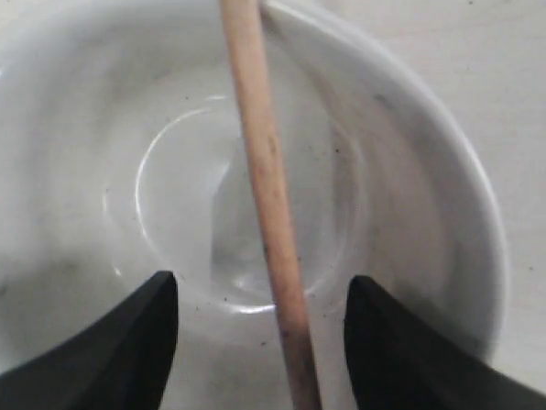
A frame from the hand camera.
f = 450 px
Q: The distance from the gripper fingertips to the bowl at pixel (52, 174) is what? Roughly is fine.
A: Approximately 7 cm.
